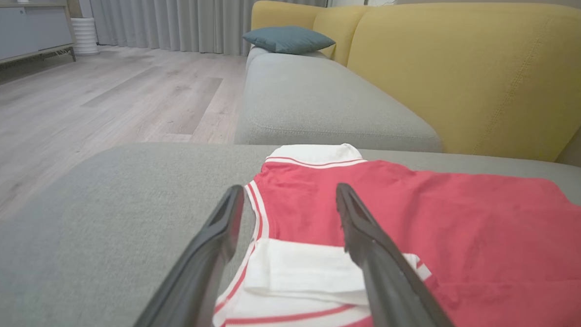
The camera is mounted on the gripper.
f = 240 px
**Question:** How far from the camera would you say the pale wood floor at pixel (98, 96) is in centimetres? A rough figure will do.
**Answer:** 154 cm

**Question:** Distance of the yellow backrest at pixel (464, 72) from the lens in centimetres? A rough figure will do.
**Answer:** 65 cm

**Question:** The spot at pixel (21, 153) from the yellow backrest at pixel (464, 72), distance in centimetres? A rough figure will do.
**Answer:** 162 cm

**Question:** The blue-green pillow at pixel (289, 39) — depth in centimetres? A rough figure will do.
**Answer:** 154 cm

**Question:** depth of the spot at pixel (167, 161)
Use centimetres. A rough figure will do.
**Answer:** 35 cm

**Question:** Please compute the straight-line distance between the pale wood floor at pixel (98, 96) and the blue-green pillow at pixel (289, 39). Use centimetres. A rough figure will do.
**Answer:** 131 cm

